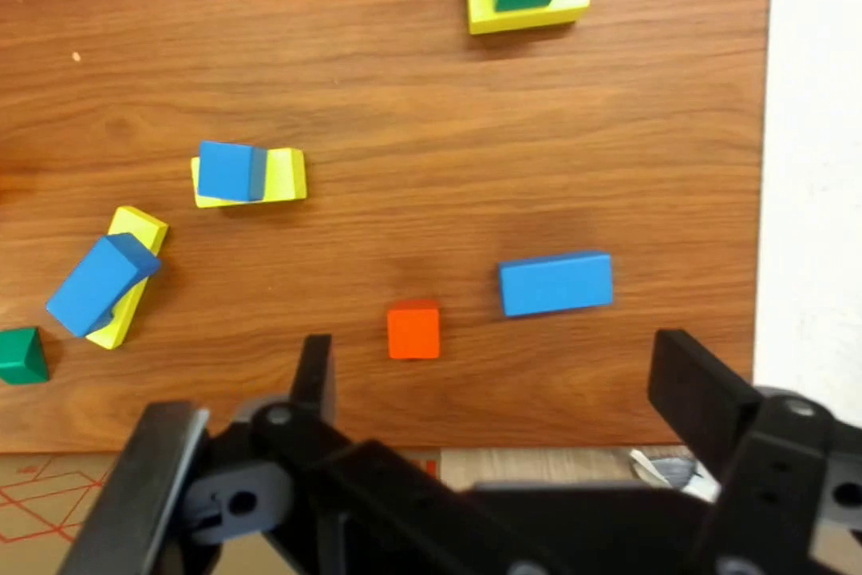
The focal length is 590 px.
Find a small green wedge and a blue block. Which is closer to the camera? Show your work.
Small green wedge: at (17, 356), depth ~ 37.9 cm
Blue block: at (229, 171), depth ~ 30.8 cm
Depths: 30.8 < 37.9
Closer to the camera: blue block
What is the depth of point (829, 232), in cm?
33.3
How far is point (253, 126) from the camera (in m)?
0.36
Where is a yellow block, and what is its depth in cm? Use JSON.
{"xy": [286, 176], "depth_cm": 33.1}
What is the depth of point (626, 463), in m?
0.38
